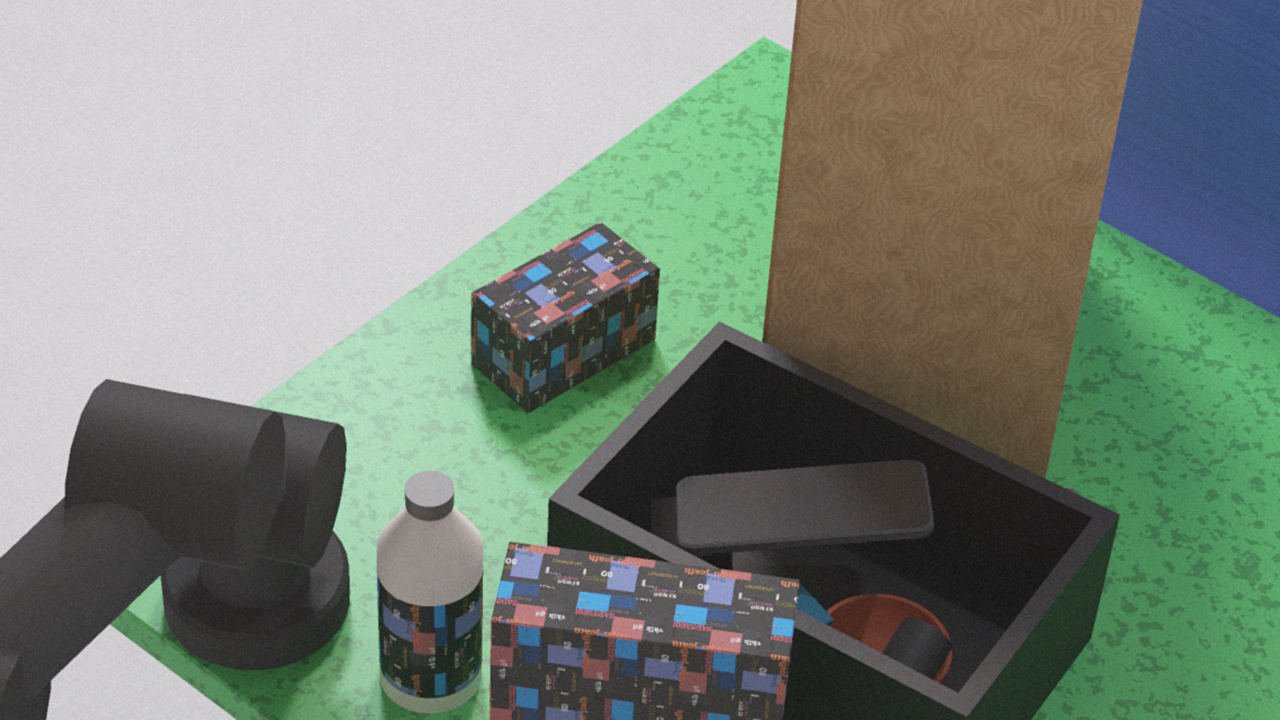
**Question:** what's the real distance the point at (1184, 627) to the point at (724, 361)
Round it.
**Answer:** 1 ft

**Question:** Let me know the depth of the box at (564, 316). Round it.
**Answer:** 7 ft

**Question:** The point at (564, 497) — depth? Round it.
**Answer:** 6 ft

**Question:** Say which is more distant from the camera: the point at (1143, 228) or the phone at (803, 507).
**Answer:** the point at (1143, 228)

